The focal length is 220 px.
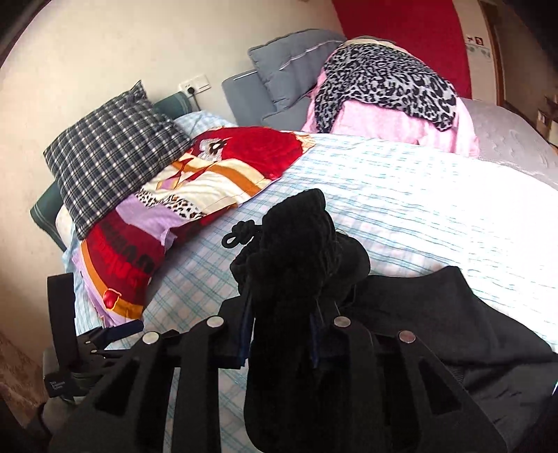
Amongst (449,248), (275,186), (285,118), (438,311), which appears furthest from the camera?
(285,118)

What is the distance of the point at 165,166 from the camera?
0.58 m

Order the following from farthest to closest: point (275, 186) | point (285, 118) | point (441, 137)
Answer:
point (285, 118) > point (441, 137) > point (275, 186)

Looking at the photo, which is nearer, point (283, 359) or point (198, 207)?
point (283, 359)

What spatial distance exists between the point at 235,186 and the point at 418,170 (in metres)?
0.40

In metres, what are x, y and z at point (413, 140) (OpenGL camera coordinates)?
(0.537, 0.342, -0.663)

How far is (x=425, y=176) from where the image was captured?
1.187ft

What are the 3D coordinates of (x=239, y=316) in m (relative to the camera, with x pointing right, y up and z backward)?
(-0.016, -0.038, -0.085)

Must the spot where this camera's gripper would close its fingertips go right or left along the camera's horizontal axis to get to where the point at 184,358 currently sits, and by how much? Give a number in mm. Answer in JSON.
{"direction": "left", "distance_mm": 32}

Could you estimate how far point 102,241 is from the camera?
0.35 meters

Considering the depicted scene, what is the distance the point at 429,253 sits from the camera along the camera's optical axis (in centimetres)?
26.1

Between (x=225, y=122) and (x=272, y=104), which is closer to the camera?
(x=225, y=122)

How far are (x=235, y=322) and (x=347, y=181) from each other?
416 millimetres

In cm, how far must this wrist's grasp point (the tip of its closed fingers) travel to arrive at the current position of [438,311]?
20.1

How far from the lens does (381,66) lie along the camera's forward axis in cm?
65.4

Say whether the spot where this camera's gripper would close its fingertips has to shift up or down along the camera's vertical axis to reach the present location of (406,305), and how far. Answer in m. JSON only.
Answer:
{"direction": "down", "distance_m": 0.051}

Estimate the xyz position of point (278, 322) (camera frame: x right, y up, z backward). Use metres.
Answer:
(0.001, -0.047, -0.100)

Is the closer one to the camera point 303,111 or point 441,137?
point 441,137

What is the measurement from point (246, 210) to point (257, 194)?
0.180 feet

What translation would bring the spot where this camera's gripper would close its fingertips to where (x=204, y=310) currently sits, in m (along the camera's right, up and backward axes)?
(-0.109, -0.087, -0.163)

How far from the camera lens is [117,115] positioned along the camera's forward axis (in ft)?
1.50

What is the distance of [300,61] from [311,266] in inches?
56.40

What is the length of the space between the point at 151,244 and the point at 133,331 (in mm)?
149

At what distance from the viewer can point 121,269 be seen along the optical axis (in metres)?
0.29

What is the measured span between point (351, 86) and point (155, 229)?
0.88 meters

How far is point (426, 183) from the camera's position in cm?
35.4

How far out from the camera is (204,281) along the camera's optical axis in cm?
33.3
